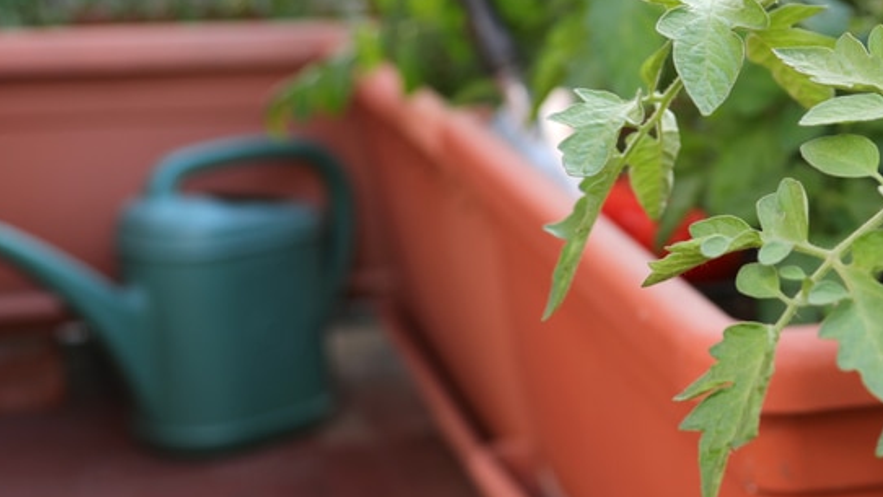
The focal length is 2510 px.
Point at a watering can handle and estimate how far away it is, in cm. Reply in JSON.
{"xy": [272, 152], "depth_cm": 263.1}
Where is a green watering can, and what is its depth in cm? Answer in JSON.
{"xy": [212, 297], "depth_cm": 251.3}
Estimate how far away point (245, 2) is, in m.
3.20
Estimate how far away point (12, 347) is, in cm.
278.6
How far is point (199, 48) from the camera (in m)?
2.78
